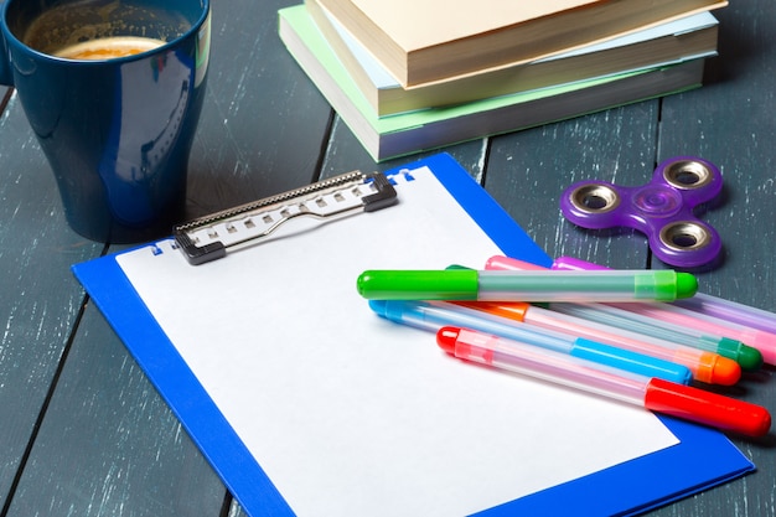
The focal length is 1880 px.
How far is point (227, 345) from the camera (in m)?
0.750
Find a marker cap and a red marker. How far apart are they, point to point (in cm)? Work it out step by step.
Marker cap: pixel (707, 408), depth: about 70.1 cm
Red marker: pixel (608, 382), depth: about 71.6 cm
Difference across the image: about 3.6 cm
Depth difference = 71.6 - 70.1 = 1.5 cm
Straight-line distance = sqrt(difference across the image^2 + depth difference^2) = sqrt(3.6^2 + 1.5^2) = 3.9 cm
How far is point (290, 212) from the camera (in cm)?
81.4
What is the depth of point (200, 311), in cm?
76.6
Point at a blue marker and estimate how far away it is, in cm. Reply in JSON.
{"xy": [526, 335], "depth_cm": 73.5}
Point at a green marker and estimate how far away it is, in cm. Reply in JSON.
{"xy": [526, 284], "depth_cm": 74.5}
